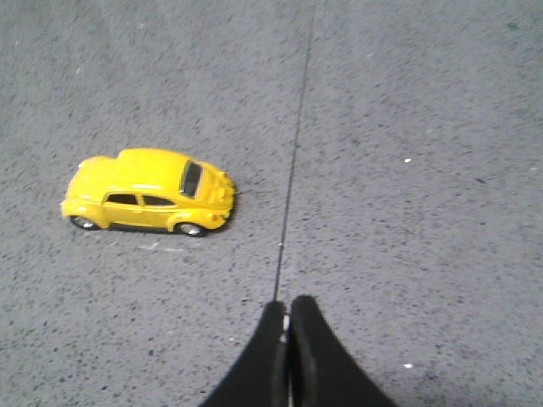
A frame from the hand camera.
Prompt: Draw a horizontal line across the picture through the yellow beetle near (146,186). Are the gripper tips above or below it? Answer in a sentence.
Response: The gripper tips appear below the yellow beetle near (146,186) in the picture.

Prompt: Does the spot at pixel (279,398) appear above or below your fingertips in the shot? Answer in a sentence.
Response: The spot at pixel (279,398) appears below the fingertips in the shot.

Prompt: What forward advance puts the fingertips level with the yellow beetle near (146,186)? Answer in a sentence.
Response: The along-axis distance from the fingertips to the yellow beetle near (146,186) works out to 6.9 in.

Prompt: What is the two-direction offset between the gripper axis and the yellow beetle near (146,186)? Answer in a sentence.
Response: In the gripper's frame, pointing the fingers straight at the yellow beetle near (146,186) calls for a shift of 3.4 in to the left and 0.9 in down.

